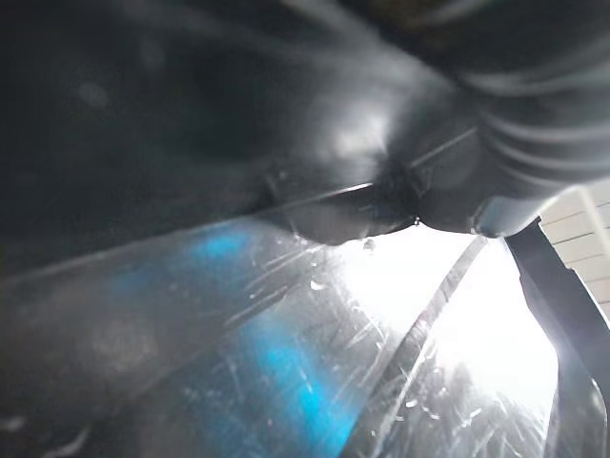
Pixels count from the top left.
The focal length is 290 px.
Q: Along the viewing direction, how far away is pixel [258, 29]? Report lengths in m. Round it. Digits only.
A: 0.04
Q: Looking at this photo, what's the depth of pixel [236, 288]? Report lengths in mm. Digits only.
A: 70
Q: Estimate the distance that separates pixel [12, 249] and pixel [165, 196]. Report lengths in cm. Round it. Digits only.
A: 3
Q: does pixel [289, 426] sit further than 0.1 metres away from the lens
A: Nope.
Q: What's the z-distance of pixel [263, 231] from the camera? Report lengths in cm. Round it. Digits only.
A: 8
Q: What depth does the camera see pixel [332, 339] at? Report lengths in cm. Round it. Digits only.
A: 8
